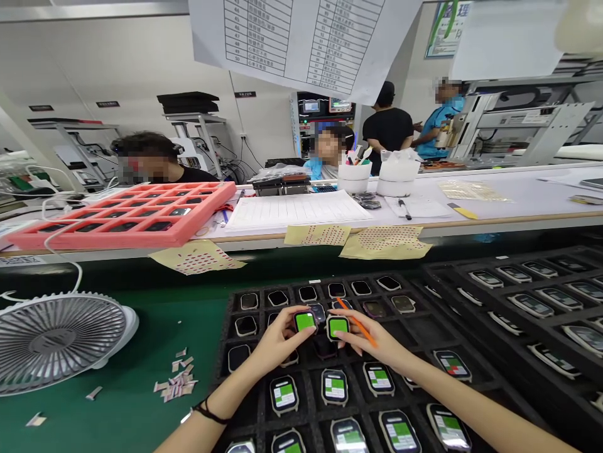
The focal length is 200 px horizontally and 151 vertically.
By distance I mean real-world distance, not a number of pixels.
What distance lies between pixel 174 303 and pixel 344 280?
1.479ft

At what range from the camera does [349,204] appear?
483 millimetres

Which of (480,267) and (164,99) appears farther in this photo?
(164,99)

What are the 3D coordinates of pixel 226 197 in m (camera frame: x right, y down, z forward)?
(-0.207, -0.105, 0.547)

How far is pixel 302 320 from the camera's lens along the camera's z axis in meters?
0.344

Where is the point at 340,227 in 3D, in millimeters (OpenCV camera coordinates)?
(74, 4, 379)

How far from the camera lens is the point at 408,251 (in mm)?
440

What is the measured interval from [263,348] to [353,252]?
274 mm

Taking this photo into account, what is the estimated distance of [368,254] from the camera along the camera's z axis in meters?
0.442

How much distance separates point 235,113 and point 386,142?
222.9 centimetres

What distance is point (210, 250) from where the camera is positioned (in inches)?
15.61

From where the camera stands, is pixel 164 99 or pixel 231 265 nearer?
pixel 231 265

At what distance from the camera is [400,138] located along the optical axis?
1.805 metres

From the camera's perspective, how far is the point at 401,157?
47.8cm

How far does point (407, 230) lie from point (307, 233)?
0.646ft

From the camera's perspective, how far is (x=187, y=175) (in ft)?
3.790

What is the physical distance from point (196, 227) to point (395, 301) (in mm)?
475

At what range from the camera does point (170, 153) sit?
1.018m

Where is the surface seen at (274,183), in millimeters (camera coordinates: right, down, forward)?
(-76, -159, 569)

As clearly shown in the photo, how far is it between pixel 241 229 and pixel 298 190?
0.345 meters
